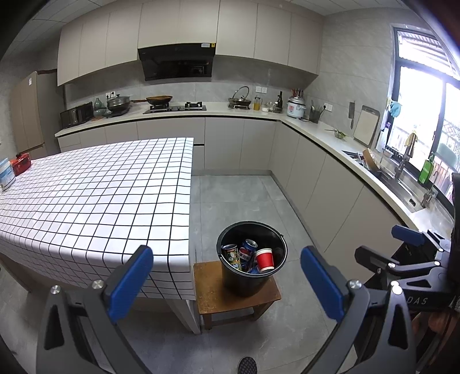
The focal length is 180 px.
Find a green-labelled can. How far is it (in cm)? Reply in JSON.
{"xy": [231, 254], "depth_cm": 57.6}
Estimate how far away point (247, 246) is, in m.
0.630
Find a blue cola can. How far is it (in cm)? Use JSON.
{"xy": [248, 251], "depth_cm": 62.6}
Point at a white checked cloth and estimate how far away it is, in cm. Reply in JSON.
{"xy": [95, 195], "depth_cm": 40.6}
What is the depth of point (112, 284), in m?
0.067
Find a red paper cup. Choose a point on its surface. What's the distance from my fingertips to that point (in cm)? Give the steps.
Where the fingertips would meet: at (225, 241), depth: about 13.1 cm
Red paper cup: at (264, 259), depth: about 59.7 cm
Ahead = object depth - fingertip depth = 59.7 - 13.1 = 46.6 cm
Right of the fingertips: about 14.3 cm
Down from the fingertips: about 19.7 cm
Distance = sqrt(ahead^2 + right^2 + down^2) = sqrt(46.6^2 + 14.3^2 + 19.7^2) = 52.6 cm
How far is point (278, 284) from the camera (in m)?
1.097
